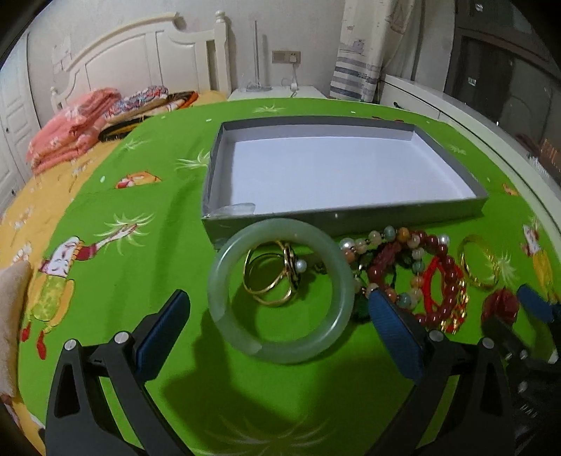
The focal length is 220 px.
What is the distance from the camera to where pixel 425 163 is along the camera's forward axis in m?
0.24

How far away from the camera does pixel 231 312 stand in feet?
0.34

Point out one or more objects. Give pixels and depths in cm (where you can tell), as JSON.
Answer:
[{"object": "grey tray", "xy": [345, 219], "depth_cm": 14.1}, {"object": "jade bangle", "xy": [281, 295]}]

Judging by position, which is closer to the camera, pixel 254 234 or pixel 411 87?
pixel 254 234

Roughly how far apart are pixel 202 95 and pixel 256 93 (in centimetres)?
32.8

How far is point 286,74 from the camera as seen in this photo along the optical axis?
110.3cm

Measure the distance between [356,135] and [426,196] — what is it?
0.13 meters

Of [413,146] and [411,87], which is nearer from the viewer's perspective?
[413,146]

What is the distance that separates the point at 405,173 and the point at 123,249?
11.95 inches

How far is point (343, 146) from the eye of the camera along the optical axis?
9.84 inches

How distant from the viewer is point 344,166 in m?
0.22

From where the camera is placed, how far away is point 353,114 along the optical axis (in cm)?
35.2

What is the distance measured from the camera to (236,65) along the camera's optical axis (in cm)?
102.5

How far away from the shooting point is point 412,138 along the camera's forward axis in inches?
10.86

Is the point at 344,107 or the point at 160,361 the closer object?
the point at 160,361

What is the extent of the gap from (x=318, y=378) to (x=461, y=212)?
0.668ft

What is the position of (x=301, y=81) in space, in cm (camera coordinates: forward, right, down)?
(113.8, 13.7, -95.1)

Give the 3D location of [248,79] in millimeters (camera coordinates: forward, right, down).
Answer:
(1100, -194, -943)
